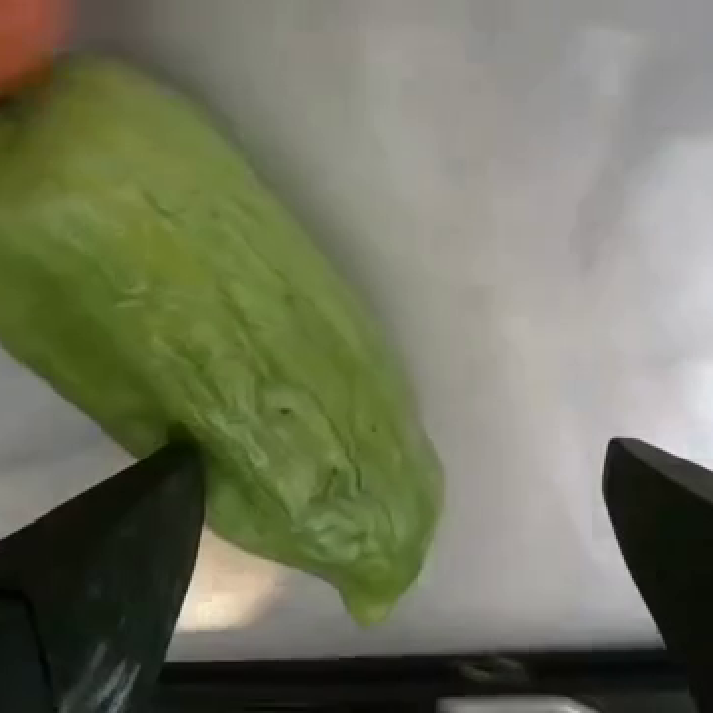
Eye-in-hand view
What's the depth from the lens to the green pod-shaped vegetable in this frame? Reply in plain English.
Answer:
Relative to the camera, the green pod-shaped vegetable sits at a depth of 0.098 m.
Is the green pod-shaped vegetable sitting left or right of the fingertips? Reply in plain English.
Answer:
From the hand's current position, the green pod-shaped vegetable is to the left.
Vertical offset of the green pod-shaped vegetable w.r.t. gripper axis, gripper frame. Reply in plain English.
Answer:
In gripper coordinates, the vertical delta from the gripper's pointing axis to the green pod-shaped vegetable is 0.028 m up.
